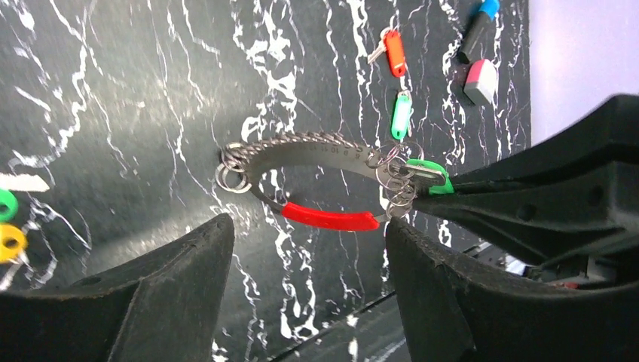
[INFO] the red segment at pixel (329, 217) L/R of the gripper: right
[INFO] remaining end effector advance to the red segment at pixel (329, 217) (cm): 5.5
